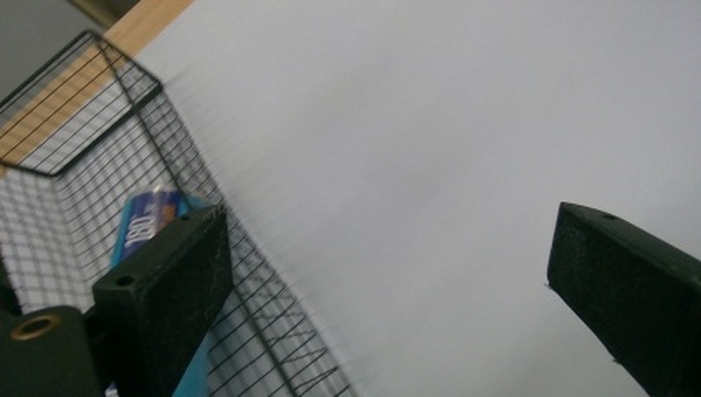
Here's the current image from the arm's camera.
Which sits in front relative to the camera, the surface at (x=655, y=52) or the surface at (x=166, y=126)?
Should be the surface at (x=655, y=52).
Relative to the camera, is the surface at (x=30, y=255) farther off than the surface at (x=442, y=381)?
Yes
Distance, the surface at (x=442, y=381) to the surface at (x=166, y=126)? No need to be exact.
Best guess: 31 centimetres.
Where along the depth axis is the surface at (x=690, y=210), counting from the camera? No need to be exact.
That's 20 centimetres.
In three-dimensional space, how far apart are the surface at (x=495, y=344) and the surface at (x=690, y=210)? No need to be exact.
roughly 13 centimetres
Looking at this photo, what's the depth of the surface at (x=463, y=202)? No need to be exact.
The camera is 24 centimetres from the surface at (x=463, y=202).
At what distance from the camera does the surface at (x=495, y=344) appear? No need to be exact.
Its depth is about 21 centimetres.
